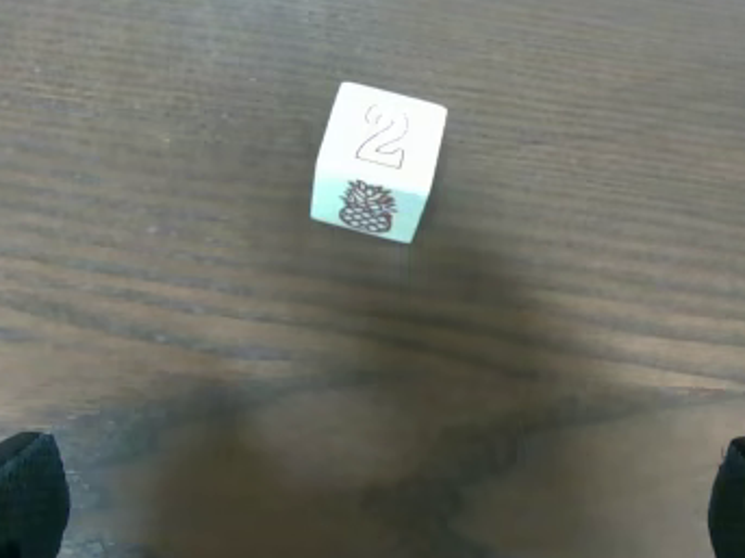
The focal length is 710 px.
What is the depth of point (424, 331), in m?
0.195
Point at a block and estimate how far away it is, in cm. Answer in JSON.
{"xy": [381, 148], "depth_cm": 18.2}
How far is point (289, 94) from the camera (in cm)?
22.7
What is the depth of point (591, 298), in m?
0.207
